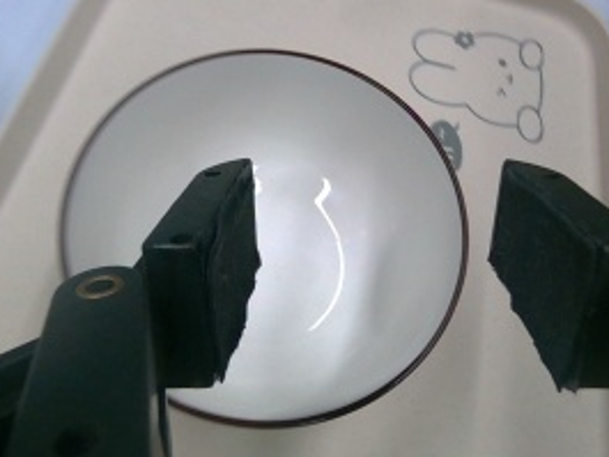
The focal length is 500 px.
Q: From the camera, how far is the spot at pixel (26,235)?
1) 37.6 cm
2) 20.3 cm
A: 2)
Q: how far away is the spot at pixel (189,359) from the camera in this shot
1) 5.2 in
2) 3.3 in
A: 2)
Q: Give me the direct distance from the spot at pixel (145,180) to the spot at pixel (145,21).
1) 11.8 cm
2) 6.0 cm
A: 1)
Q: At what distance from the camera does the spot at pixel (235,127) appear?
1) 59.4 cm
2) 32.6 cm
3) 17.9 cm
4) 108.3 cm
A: 3)
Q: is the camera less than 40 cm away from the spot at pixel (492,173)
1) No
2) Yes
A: 2)
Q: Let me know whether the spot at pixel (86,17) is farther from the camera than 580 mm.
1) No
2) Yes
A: 1)
